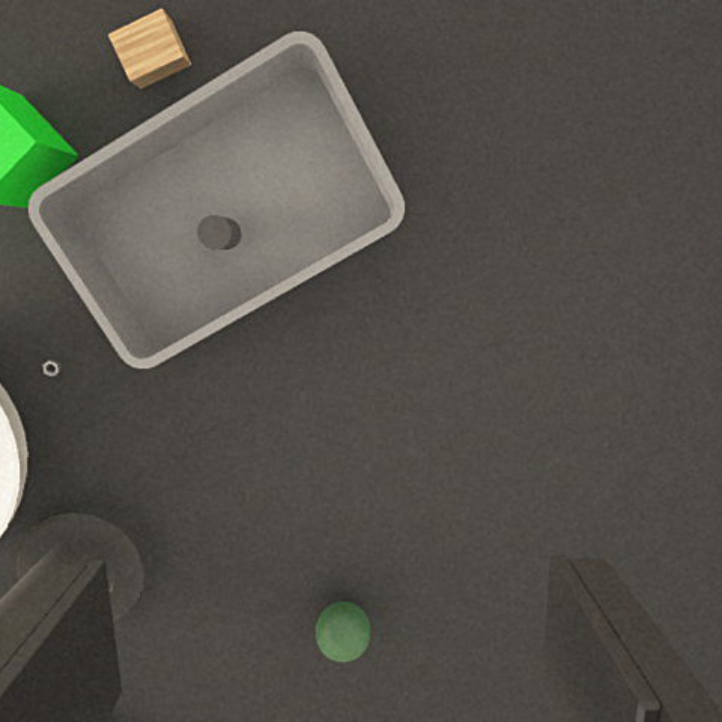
**Should the jaws be shifted right to match up with the nut located at 48,370? Reply YES or NO.**
NO.

**How big is the gap between the gripper tips and the tray located at 235,167? A rough figure will do.**
Approx. 323 mm.

**which direction should the robot hand go, and how much, to face point 689,295 straight on
A rough figure will do.**
229 mm right, 19 mm up.

**the move, not forward, that aims the claw at the block located at 149,48? A rough figure will do.**
119 mm left, 166 mm up.

**how far should the hand go to the side and up or down to be in front of the cap located at 218,232
A rough figure will do.**
79 mm left, 60 mm up.

